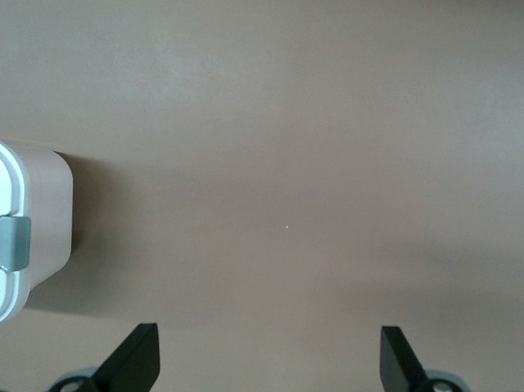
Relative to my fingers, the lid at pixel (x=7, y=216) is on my left.
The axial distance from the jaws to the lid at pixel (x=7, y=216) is 27 cm.
